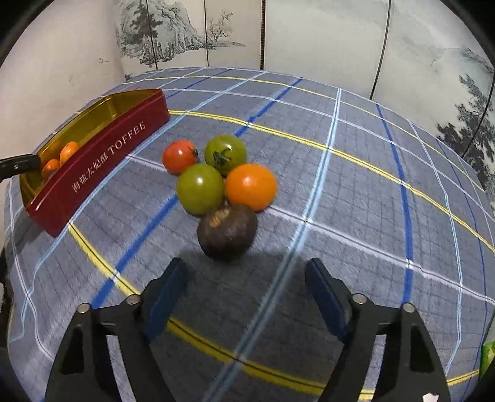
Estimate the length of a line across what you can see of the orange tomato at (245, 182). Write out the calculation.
Real size ≈ 3.7 cm
Endpoints: (227, 176), (276, 194)
Size in pixels = √((276 − 227)² + (194 − 176)²) = 52 px
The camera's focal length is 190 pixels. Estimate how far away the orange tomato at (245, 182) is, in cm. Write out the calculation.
Distance = focal length × real size / size in pixels = 190 × 3.7 / 52 = 13.5 cm
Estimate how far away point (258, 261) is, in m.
0.123
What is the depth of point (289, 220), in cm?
14.2
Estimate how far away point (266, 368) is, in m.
0.081
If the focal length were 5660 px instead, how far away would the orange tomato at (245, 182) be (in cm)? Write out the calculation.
Distance = focal length × real size / size in pixels = 5660 × 3.7 / 52 = 402.7 cm
